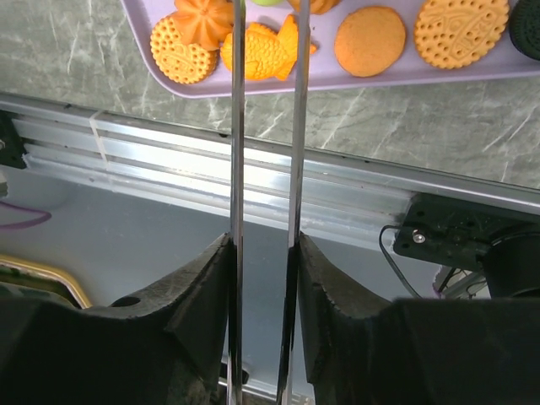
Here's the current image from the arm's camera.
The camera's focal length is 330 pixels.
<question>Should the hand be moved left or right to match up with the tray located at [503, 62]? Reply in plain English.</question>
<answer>Relative to the gripper, the tray located at [503, 62] is on the right.</answer>
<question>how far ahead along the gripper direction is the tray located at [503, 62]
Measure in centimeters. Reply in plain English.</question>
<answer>The forward distance from the fingertips along the gripper's pointing direction to the tray located at [503, 62] is 11.1 cm.</answer>
